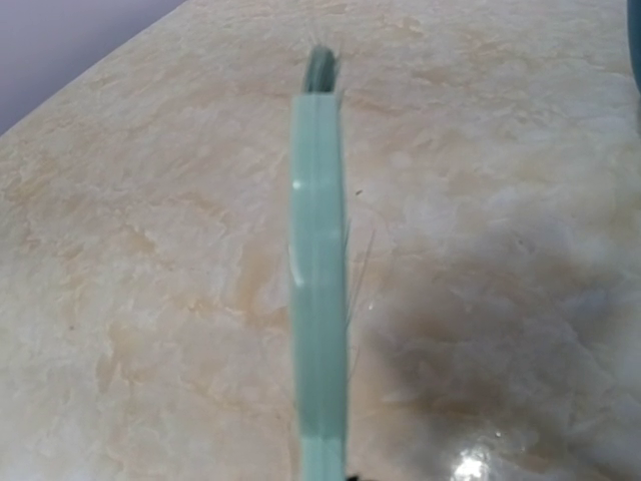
What is the distance between point (511, 213) and point (633, 147), measured point to point? I need it in meters. Roughly is fine.

0.09

What is the distance between point (415, 226) and point (571, 172), measured point to point? I need it in meters. Roughly is fine.

0.10

What is the distance between point (267, 296) and point (254, 382), measured point to point? I need it in meters. Roughly is fine.

0.05

From the camera, how far is point (267, 296)? I need it in meters. Roughly is fine.

0.29

Let me know the depth of point (254, 382). I need it in meters. Roughly is fine.

0.25

Camera-to-point (608, 193) range? I need it in meters. Roughly is fine.

0.26

For this image, determine the depth of point (633, 147). I need it in meters. Roughly is fine.

0.27

Please report the distance between the lens and point (511, 213). I need it in meters. Roughly is fine.

0.27

